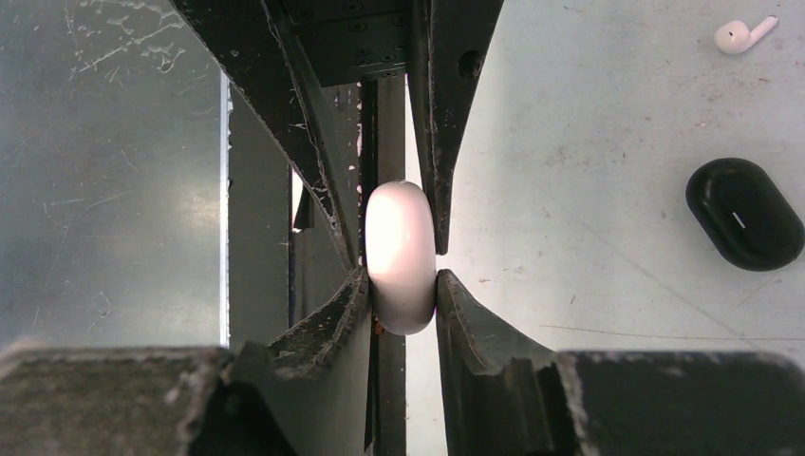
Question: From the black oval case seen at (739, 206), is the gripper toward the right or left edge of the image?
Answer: Left

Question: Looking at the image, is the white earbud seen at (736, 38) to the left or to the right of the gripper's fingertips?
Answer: Right

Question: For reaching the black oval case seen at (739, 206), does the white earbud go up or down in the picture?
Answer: Down

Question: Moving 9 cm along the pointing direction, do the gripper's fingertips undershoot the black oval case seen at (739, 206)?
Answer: No

